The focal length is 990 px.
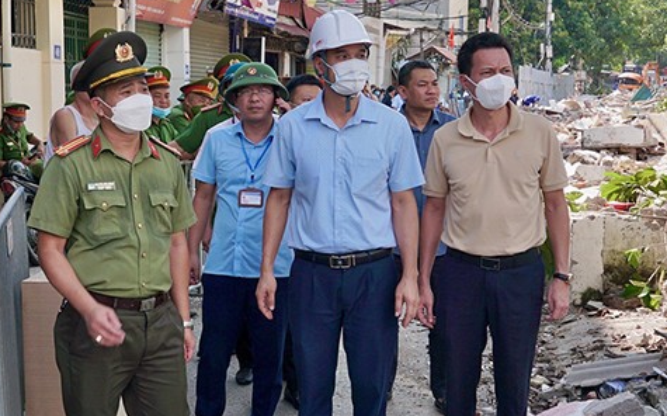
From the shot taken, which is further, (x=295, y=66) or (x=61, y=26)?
(x=295, y=66)

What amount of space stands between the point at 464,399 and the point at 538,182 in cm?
100

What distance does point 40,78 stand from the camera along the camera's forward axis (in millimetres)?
11338

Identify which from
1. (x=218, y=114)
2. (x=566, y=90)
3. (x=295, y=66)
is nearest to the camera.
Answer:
(x=218, y=114)

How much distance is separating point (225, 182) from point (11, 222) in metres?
1.32

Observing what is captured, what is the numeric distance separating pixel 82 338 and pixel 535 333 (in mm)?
1899

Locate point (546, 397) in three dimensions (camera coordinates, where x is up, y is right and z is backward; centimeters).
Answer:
(-118, 133, -621)

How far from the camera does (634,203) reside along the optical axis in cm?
994

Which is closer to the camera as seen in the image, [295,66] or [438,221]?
[438,221]

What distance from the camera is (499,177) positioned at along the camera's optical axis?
422cm

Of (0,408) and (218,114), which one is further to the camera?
(218,114)

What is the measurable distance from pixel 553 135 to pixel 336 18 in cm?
106

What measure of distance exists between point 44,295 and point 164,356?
0.81m

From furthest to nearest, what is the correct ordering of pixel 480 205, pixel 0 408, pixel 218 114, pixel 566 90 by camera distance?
pixel 566 90
pixel 218 114
pixel 480 205
pixel 0 408

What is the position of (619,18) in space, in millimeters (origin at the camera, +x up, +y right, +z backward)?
(10146, 15386, -53537)

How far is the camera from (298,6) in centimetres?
2334

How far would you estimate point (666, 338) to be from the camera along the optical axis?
6886 mm

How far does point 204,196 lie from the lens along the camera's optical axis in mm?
5148

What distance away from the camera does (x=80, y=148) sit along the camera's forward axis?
12.0 ft

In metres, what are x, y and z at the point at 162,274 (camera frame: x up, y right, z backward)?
(-0.25, -0.65, -3.75)

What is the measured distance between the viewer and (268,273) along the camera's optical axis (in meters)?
4.27

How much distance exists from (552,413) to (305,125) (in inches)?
83.3

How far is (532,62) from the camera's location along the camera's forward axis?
5163cm
